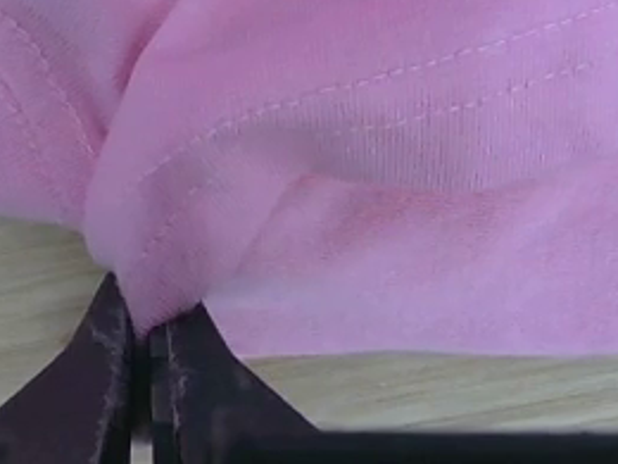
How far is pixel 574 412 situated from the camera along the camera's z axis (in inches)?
6.51

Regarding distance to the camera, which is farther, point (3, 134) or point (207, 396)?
point (3, 134)

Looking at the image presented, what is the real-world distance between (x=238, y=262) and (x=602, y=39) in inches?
2.32

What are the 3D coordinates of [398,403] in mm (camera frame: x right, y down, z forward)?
(14, 29, 163)

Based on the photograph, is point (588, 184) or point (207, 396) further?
point (588, 184)

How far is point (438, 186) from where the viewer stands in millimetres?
140

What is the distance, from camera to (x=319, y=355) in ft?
0.519

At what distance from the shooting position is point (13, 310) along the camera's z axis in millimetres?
152

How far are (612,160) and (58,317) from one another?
0.089 m

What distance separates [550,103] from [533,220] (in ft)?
0.063

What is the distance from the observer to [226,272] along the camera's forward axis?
14.0 cm

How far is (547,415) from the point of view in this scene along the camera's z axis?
0.543ft

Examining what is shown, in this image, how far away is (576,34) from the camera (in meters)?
0.129

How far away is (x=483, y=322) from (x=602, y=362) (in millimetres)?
24

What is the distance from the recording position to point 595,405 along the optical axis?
16.5 cm

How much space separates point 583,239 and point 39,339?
0.088 m

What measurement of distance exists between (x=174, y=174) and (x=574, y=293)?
0.211 ft

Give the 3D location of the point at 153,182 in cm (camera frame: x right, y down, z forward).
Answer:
(-2.2, -0.7, 13.3)

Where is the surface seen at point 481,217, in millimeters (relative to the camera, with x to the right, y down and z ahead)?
(25, -2, 143)

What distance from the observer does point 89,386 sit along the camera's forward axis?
0.322ft
